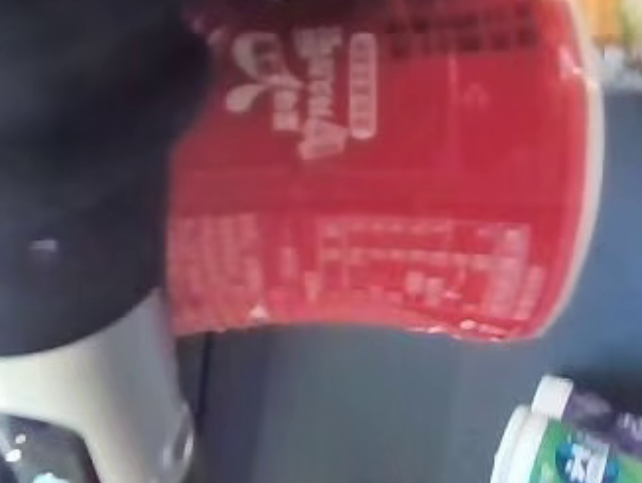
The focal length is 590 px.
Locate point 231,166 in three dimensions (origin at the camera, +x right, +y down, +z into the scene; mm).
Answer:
(-11, -9, 74)

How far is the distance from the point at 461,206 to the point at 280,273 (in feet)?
0.08

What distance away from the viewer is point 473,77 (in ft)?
0.25

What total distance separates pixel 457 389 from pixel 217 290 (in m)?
0.38

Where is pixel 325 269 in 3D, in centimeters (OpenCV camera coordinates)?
(0.0, 0.4, 8.0)

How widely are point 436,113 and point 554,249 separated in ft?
0.07

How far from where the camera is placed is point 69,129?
47 mm

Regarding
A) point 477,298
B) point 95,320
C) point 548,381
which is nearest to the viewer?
point 95,320

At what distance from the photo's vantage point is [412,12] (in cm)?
7.7

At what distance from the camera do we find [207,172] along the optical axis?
7.4 cm

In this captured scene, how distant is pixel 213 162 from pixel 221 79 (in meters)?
0.01

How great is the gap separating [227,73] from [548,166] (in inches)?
1.61

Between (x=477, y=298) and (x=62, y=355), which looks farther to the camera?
(x=477, y=298)

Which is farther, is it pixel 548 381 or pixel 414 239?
pixel 548 381

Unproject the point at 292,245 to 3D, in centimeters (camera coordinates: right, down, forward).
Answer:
(-0.4, 0.1, 7.9)

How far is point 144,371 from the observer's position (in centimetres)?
6.7

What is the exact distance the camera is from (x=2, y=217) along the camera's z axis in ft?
0.16

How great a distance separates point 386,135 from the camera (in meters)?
0.08

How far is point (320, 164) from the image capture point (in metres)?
0.07

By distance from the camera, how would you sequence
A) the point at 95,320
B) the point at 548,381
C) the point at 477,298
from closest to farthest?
the point at 95,320
the point at 477,298
the point at 548,381

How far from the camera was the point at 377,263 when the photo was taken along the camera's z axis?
0.08 m

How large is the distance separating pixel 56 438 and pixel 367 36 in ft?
0.20
